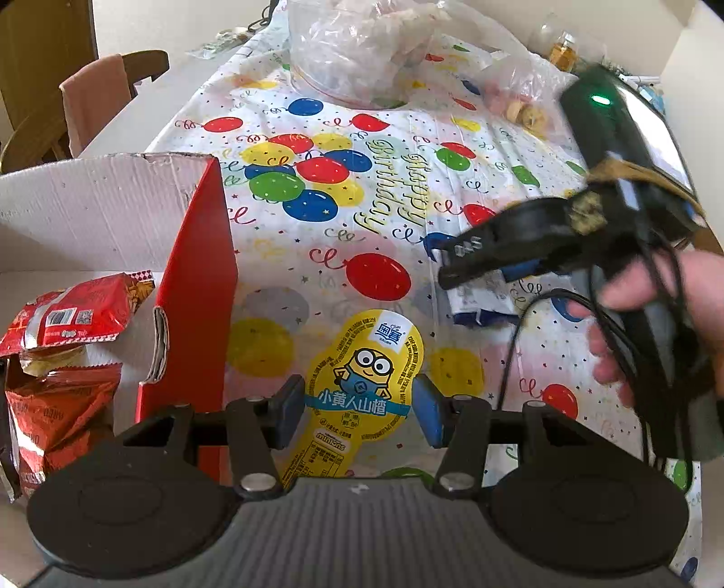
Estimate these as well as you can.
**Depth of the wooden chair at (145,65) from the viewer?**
18.1 inches.

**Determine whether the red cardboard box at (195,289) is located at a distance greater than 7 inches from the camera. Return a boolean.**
false

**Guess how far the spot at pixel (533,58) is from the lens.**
Depth: 14.6 inches.

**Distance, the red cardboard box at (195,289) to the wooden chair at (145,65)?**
Approximately 26.8 inches.

